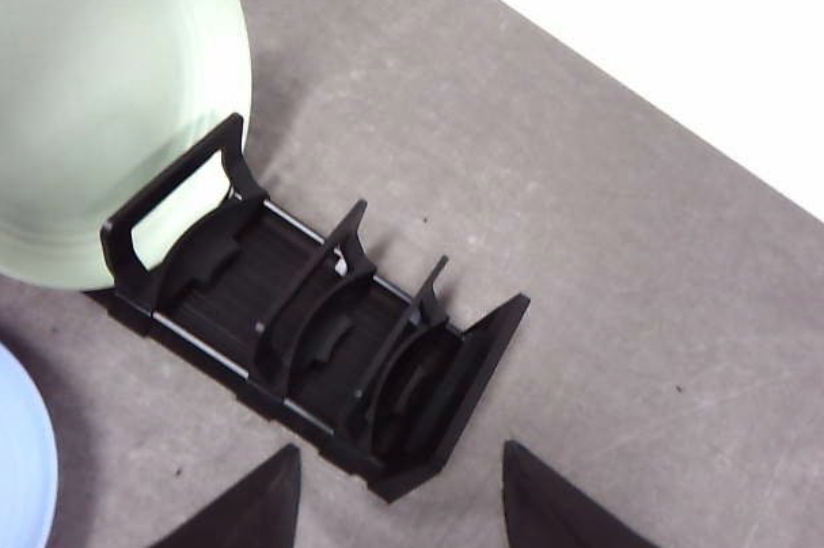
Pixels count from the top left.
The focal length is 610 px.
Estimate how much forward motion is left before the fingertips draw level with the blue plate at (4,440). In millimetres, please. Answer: 141 millimetres in the pointing direction.
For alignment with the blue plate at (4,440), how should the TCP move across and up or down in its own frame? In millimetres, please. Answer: Shift 184 millimetres to the left and 84 millimetres down.
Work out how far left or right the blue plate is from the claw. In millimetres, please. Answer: Just about 184 millimetres to the left.
